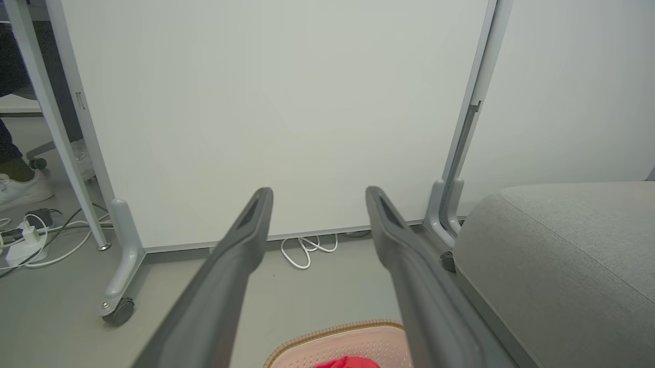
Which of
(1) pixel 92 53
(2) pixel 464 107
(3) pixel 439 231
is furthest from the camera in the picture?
(3) pixel 439 231

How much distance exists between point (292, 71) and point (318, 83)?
0.067 m

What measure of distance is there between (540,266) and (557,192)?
0.211 meters

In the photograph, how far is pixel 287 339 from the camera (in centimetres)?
58.0

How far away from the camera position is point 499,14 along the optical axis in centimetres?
65.4

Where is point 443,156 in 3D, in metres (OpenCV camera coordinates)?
(0.375, -0.065, 0.814)

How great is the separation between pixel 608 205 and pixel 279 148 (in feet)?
2.415

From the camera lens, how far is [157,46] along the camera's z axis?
0.517m

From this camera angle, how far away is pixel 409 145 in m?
0.767

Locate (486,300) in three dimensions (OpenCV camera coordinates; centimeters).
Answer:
(35.8, 28.4, 55.7)

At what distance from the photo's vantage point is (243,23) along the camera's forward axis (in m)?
0.536

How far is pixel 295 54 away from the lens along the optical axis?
1.923 ft

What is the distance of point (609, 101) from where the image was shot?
854 millimetres

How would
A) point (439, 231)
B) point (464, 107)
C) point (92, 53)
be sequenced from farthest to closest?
point (439, 231), point (464, 107), point (92, 53)

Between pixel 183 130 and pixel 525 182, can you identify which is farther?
pixel 525 182

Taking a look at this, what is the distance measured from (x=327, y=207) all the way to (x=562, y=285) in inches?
22.16

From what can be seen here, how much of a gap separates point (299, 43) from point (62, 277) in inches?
37.28

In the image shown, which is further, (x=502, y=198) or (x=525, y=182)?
(x=525, y=182)

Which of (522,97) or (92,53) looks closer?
(92,53)

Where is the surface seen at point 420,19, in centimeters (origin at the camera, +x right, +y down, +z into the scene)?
(23.0, -39.1, 61.4)

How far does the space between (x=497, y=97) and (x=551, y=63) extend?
0.197 metres

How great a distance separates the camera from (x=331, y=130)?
2.259ft

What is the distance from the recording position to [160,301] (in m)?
0.647
